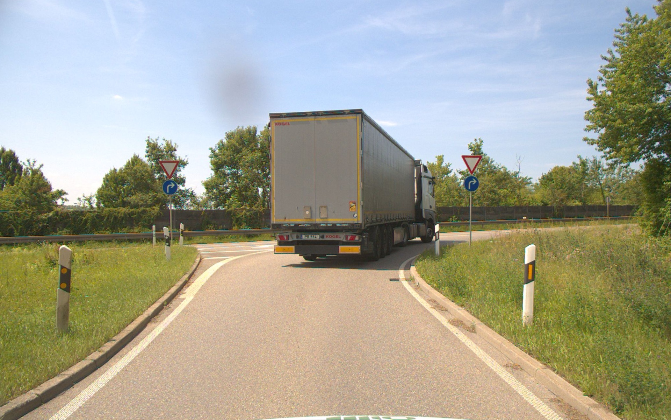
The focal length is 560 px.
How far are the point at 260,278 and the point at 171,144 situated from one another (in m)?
37.7

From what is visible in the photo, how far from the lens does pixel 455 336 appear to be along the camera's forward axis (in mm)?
6777

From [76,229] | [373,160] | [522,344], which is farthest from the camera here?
[76,229]

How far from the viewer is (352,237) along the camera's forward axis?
14.6m

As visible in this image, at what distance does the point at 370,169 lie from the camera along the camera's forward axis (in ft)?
50.0

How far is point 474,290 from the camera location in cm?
914

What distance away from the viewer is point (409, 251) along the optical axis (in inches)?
854

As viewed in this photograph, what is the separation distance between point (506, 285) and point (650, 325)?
11.6 ft

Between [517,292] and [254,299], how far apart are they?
4.25 m

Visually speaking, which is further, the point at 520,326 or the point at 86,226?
the point at 86,226

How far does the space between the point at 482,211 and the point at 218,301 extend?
44.2 metres

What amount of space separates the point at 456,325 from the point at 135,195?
4915 centimetres

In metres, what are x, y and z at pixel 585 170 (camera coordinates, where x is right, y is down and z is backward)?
(32.63, -4.56, -75.16)

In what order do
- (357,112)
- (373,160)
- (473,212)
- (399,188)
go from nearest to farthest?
(357,112) → (373,160) → (399,188) → (473,212)

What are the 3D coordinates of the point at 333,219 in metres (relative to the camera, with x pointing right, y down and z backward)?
(-0.20, 0.32, -14.65)

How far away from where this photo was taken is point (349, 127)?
14524mm

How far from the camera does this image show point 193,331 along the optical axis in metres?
7.19

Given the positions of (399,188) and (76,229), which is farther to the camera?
(76,229)

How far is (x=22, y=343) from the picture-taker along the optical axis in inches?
231

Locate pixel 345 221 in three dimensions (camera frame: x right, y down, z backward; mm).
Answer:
(107, 363, -14578)

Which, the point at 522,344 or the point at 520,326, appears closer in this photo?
the point at 522,344

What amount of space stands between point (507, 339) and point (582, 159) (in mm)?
73745

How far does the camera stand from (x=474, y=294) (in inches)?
353
